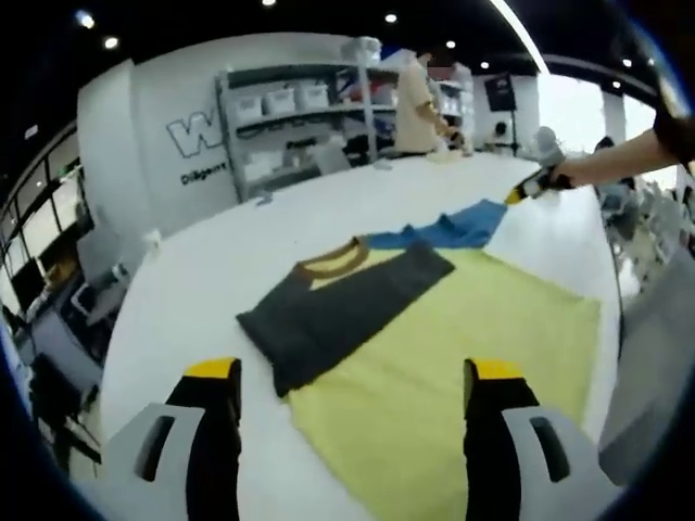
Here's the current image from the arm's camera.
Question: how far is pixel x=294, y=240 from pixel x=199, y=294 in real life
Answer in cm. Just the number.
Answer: 23.5

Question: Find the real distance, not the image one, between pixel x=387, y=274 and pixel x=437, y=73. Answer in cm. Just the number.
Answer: 438.5

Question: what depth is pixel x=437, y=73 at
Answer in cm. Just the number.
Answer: 285.4

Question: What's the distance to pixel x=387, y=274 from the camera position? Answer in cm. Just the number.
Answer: 33.9

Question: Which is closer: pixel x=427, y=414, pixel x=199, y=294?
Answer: pixel x=427, y=414

